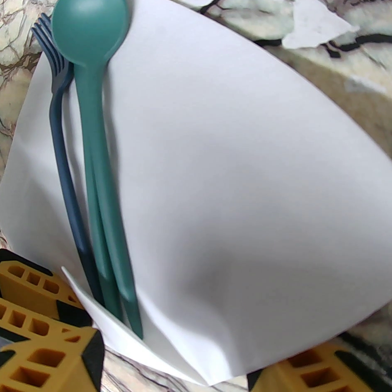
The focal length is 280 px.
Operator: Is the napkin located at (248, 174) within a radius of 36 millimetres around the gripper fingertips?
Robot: No.
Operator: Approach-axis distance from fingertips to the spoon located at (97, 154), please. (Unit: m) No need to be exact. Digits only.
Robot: 0.05
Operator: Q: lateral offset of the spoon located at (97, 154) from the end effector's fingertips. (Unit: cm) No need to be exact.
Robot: left: 3
